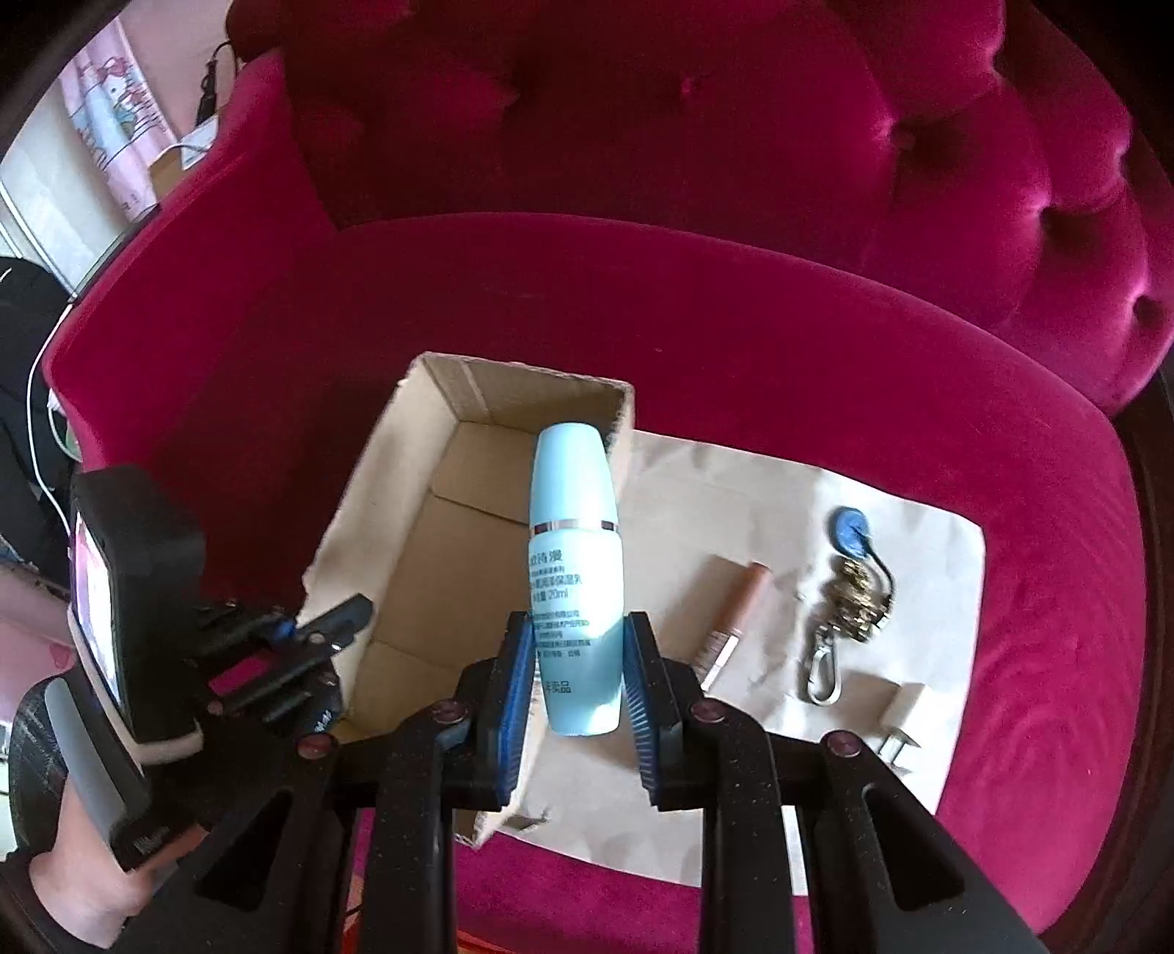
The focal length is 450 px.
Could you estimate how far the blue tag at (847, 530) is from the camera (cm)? roughly 23.5 cm
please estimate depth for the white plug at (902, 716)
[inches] roughly 7.4 in
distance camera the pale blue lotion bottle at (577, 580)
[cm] roughly 11.6 cm
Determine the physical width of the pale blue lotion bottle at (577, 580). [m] roughly 0.026 m
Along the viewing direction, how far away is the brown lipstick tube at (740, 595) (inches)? roughly 9.0 in
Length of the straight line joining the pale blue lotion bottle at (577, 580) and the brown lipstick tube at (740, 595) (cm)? roughly 14.4 cm
